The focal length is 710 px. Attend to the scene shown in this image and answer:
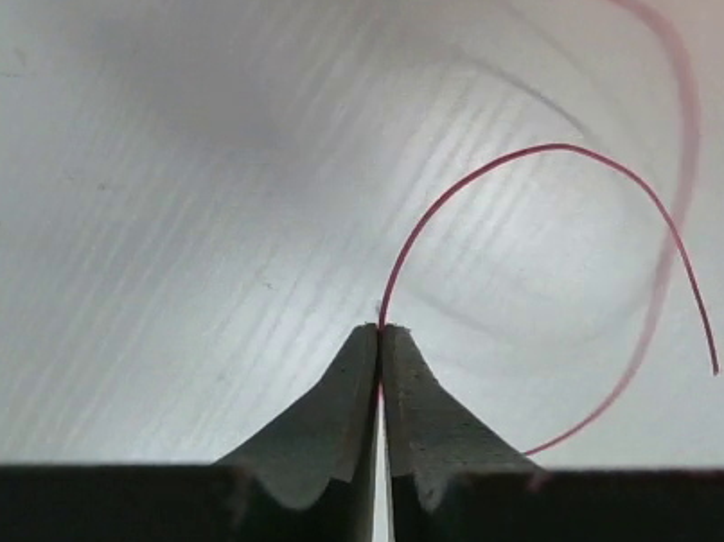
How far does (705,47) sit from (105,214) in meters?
0.160

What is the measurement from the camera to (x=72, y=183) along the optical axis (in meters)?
0.180

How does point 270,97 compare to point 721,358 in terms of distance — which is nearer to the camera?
point 270,97

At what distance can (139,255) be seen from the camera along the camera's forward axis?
0.188 m

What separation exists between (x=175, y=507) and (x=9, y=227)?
173 mm

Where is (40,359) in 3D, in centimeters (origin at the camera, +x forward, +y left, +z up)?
(19.8, 8.9, -2.5)

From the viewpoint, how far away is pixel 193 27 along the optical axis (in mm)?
167

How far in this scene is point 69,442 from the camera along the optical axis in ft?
0.686

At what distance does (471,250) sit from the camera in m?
0.193

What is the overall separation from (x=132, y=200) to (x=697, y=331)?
165mm

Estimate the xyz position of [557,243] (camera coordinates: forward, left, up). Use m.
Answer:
(0.194, -0.054, 0.008)

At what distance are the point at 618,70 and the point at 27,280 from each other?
16.4cm

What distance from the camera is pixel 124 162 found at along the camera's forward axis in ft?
0.585

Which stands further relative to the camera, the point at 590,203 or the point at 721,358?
the point at 721,358

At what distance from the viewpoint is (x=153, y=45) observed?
168 mm

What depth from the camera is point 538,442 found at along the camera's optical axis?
219 mm

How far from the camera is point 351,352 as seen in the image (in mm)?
126

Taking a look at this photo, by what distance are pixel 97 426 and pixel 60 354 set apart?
2.5cm

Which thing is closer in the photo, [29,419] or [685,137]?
[685,137]

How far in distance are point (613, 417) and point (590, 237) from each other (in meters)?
0.062

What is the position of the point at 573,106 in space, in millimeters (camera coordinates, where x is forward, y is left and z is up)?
(179, -55, 42)
